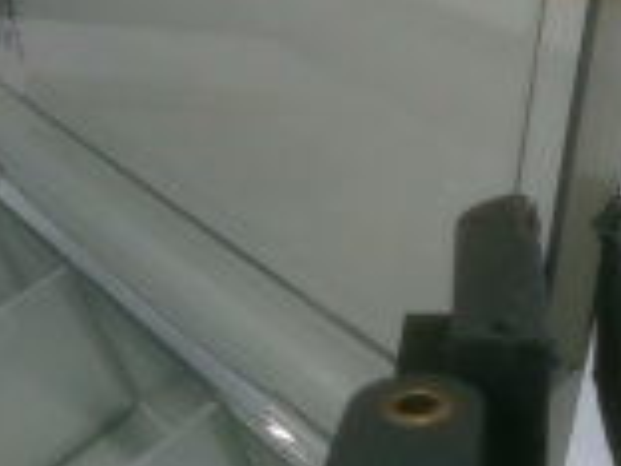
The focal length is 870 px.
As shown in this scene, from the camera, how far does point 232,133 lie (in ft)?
0.547

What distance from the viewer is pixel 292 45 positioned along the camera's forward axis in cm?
14.3

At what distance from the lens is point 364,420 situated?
0.217 ft

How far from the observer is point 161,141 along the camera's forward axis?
7.22 inches

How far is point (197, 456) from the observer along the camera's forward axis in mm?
141

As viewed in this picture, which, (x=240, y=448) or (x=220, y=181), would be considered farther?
(x=220, y=181)

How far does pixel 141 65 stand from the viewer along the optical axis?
18.3cm

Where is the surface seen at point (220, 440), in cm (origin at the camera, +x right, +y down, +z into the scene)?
(-1.3, 3.2, 14.2)

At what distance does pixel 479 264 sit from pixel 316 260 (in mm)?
74

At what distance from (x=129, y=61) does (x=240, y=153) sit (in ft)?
0.118

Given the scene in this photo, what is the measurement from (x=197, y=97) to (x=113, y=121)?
2.9 cm

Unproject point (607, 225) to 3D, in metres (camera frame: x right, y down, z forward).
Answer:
(0.032, -0.001, 0.091)

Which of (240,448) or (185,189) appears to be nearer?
(240,448)

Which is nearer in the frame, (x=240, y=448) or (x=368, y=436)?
(x=368, y=436)

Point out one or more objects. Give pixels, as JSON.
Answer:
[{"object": "thin clear lid", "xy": [236, 73]}]

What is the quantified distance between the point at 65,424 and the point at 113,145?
58 millimetres

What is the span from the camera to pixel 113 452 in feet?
0.618

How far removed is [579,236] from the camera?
93 millimetres
